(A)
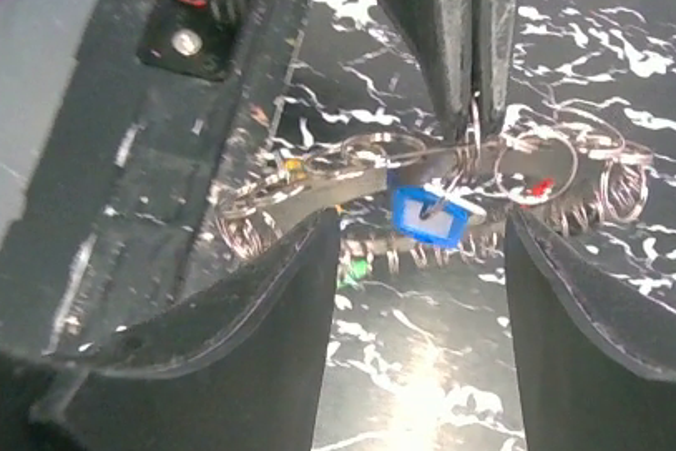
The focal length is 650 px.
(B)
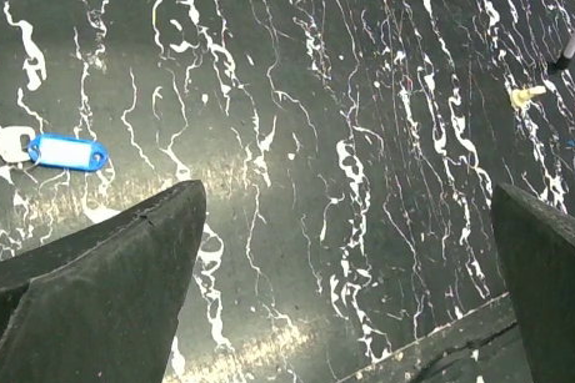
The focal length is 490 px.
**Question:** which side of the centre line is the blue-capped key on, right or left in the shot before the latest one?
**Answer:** right

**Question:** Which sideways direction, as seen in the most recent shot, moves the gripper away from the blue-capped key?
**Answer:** right

